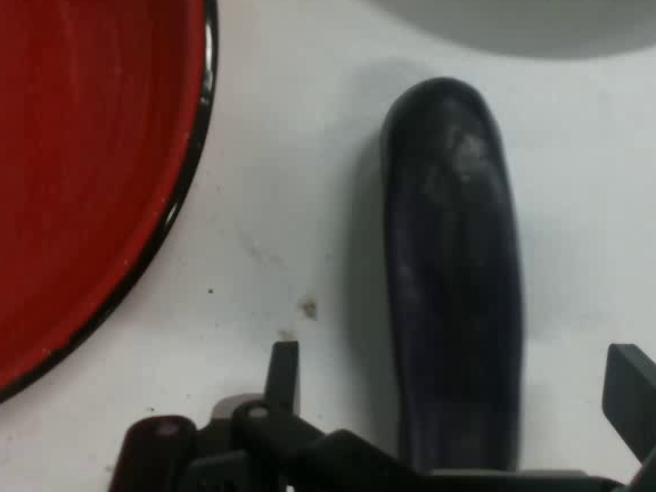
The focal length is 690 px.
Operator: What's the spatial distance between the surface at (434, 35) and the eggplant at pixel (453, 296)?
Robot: approx. 9.7 cm
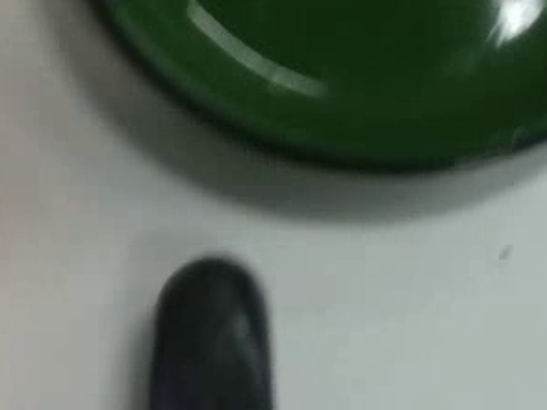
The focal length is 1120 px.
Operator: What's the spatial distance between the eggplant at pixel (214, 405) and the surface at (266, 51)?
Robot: approx. 12.3 cm
